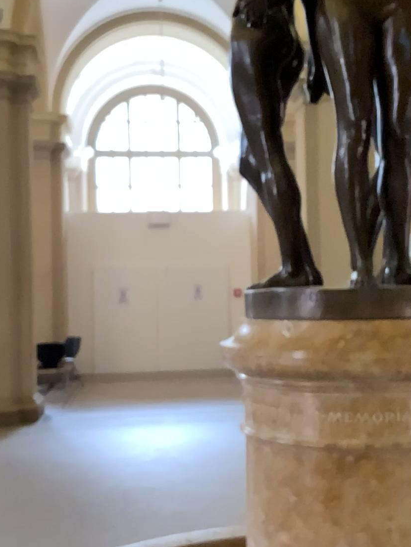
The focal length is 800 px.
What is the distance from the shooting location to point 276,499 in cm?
147

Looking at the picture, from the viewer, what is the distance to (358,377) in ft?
4.54

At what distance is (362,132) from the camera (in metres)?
1.46

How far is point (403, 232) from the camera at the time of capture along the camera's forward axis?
5.19ft

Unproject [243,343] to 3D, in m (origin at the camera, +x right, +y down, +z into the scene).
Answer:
(0.07, 0.13, 1.48)

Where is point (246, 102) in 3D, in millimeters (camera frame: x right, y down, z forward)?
(83, -341, 1590)

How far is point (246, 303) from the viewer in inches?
61.4

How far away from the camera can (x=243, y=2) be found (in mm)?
1479

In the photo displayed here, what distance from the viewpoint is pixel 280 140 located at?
1.62m

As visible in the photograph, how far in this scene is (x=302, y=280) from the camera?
5.38ft

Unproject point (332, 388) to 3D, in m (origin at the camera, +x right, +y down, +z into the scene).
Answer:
(0.22, 0.20, 1.41)

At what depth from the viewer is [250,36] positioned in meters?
1.51
